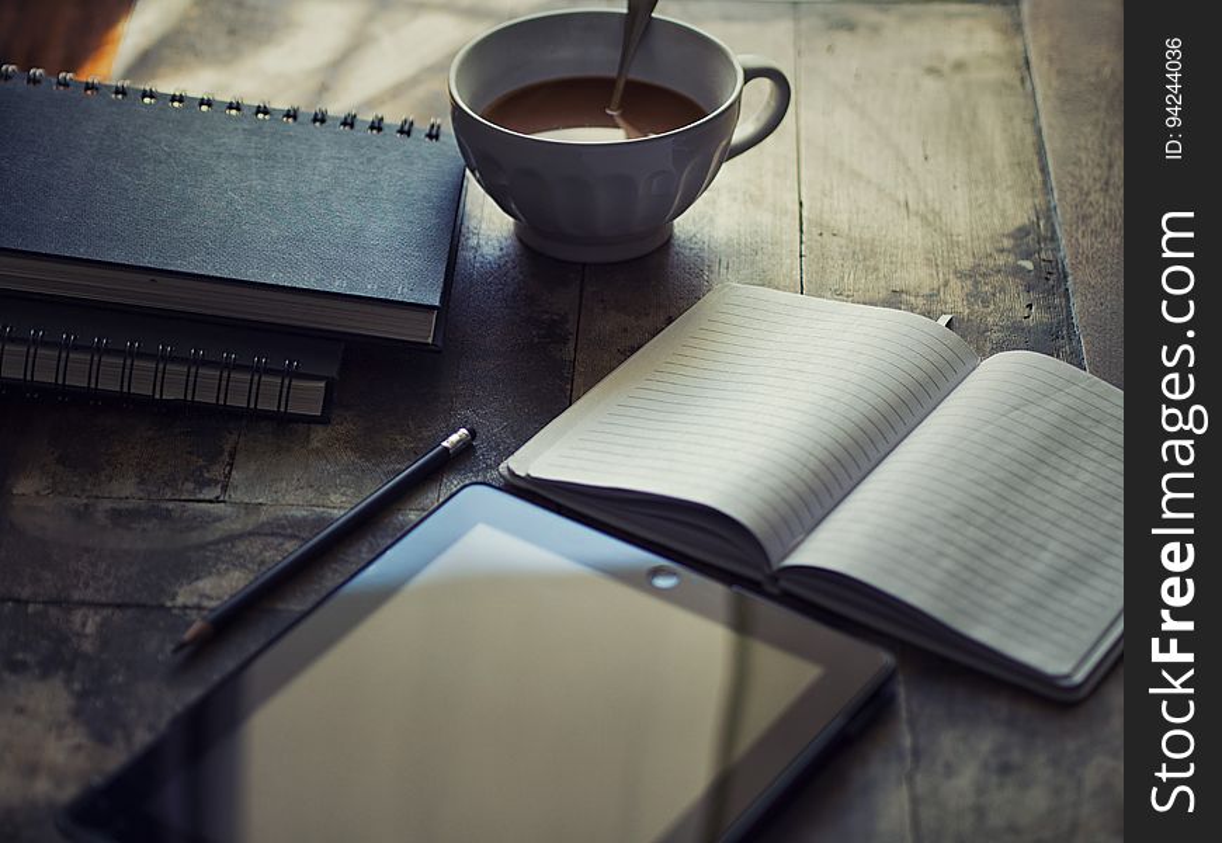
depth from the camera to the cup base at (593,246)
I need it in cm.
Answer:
95.8 cm
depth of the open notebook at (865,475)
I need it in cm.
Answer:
82.7 cm
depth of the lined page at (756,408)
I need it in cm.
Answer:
84.8 cm
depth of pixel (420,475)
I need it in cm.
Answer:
84.4 cm
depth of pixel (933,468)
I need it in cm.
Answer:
81.5 cm
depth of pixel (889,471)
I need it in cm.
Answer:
82.0 cm
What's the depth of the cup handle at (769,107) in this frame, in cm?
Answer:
95.9 cm
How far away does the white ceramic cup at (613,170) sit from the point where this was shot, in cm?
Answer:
89.8 cm
